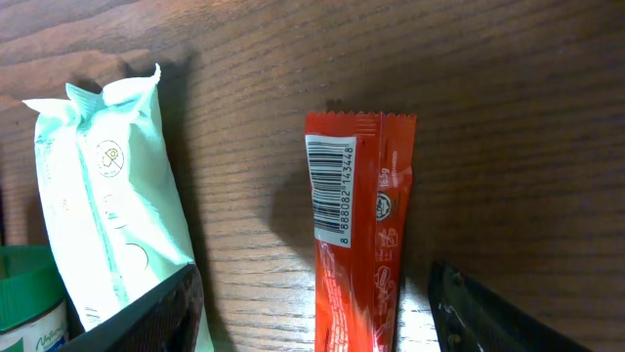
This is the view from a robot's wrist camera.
Would taping a card over the left half of the image leave the green-lidded jar seen at [33, 309] mostly uncovered?
1) no 2) yes

1

Suppose the image is mirrored top-to-bottom; is the green glove package seen at [115, 223] then positioned lower in it than the green-lidded jar seen at [33, 309]?
1) yes 2) no

1

Is a leftward sweep from the image centre the one that risks meeting the green-lidded jar seen at [33, 309]?
1) no 2) yes

2

With the gripper at the image centre, which of its sides is more likely to bump the green glove package seen at [115, 223], left or right?
1) right 2) left

2

